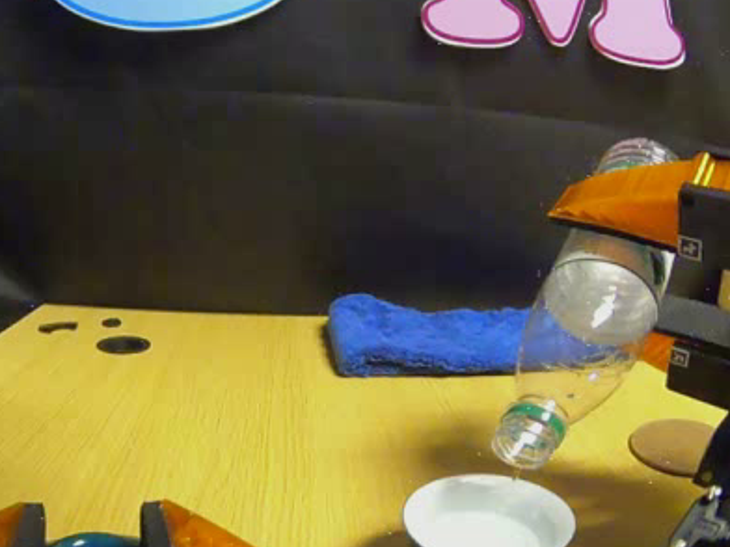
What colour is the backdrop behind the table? The backdrop is black.
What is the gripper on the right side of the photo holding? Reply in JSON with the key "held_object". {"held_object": "clear plastic bottle"}
Is it the spot at pixel column 384, row 447 or the spot at pixel column 121, row 186 that's farther from the camera? The spot at pixel column 121, row 186.
Would you say the spot at pixel column 82, row 399 lies more than 200 mm from where the camera is? True or false? True.
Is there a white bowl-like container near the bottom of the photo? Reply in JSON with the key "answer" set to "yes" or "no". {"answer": "yes"}
Give an estimate of the distance between the folded blue towel at column 423, row 337 and the wooden table at column 190, row 430. A rough figure will do. 264 mm.
How far is the folded blue towel at column 423, row 337 from me, looking through this camera? A rough figure will do. 582 mm.
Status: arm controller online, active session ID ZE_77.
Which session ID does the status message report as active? The active session ID is ZE_77.
